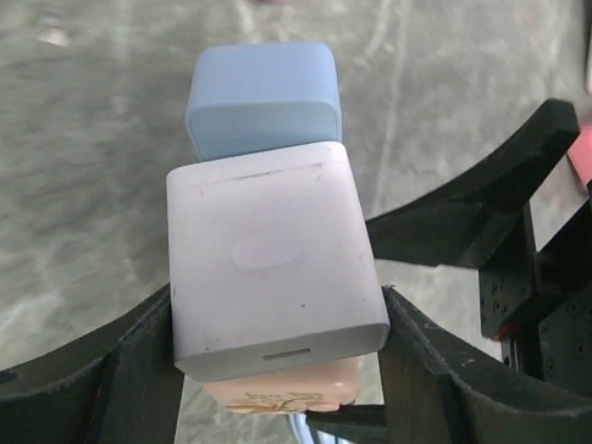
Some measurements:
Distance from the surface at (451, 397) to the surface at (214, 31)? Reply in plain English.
That's roughly 214 millimetres.
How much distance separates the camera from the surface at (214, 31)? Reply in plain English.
That's 236 millimetres.
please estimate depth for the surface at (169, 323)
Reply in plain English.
About 116 millimetres.
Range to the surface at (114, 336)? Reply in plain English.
99 millimetres.
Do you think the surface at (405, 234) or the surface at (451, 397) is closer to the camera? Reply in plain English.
The surface at (451, 397) is nearer the lens.
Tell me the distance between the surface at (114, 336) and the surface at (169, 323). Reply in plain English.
About 19 millimetres.
